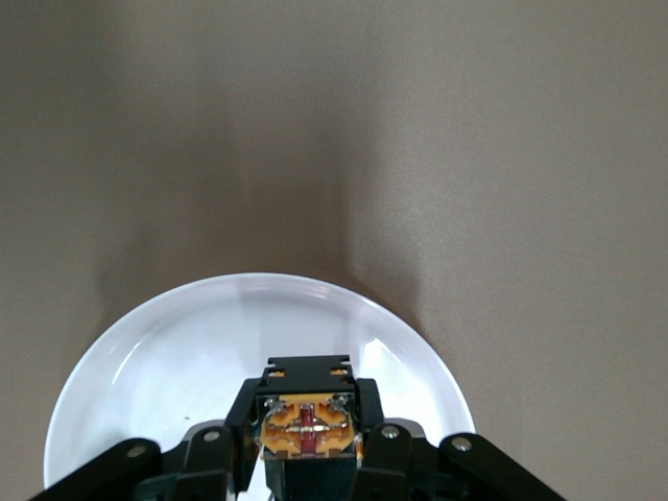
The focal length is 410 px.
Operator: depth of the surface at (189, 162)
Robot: Approx. 17.0 cm
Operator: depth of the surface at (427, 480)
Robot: Approx. 10.4 cm
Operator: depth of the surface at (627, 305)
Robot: Approx. 18.2 cm
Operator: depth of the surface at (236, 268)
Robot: Approx. 17.6 cm
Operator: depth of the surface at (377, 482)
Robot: Approx. 8.8 cm
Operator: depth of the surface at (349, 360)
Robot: Approx. 16.0 cm
